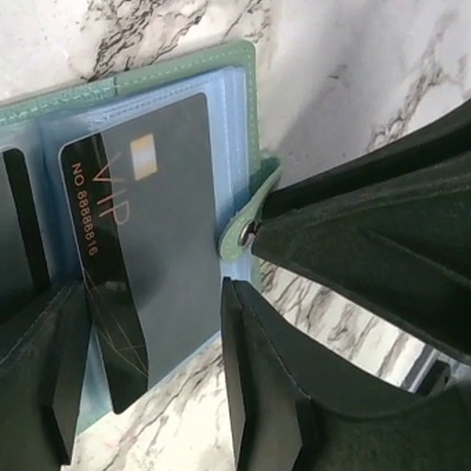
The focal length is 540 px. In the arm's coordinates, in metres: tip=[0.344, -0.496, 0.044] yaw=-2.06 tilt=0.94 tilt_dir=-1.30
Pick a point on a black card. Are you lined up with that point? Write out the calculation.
Black card: pixel (138, 178)
Where the gripper would land, going straight down: (133, 283)
Gap right in the picture ≈ 0.003 m
Gap up in the picture ≈ 0.031 m
Picture right, in the arm's axes = (cos(yaw), sin(yaw)) = (cos(-2.06), sin(-2.06)) = (-0.470, -0.883)
Picture up, in the arm's axes = (-sin(yaw), cos(yaw)) = (0.883, -0.470)
Move = gap right × picture right + gap up × picture up = 0.003 × (-0.470, -0.883) + 0.031 × (0.883, -0.470) = (0.026, -0.017) m
Goal = tip + move = (0.344, -0.496) + (0.026, -0.017) = (0.370, -0.513) m
Length of the move = √(0.026² + (-0.017)²) = 0.031 m
Lined up (within 0.02 m)? 0.031 ≥ 0.02, so no
